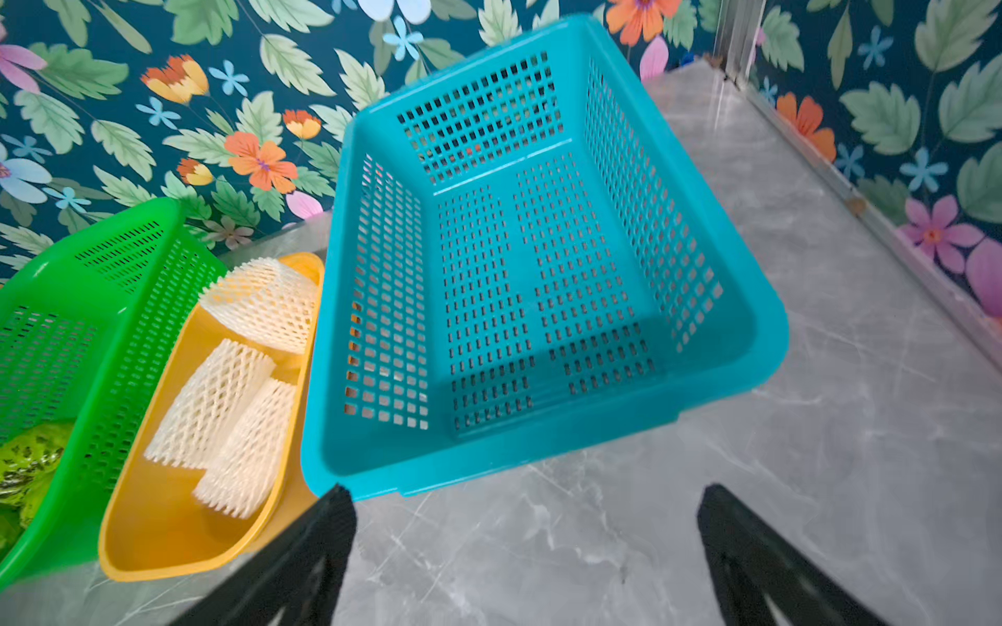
* **object width the blue basket:** 10 inches
* **the yellow tray depth from viewpoint:** 11 inches
* **the blue basket distance to camera:** 13 inches
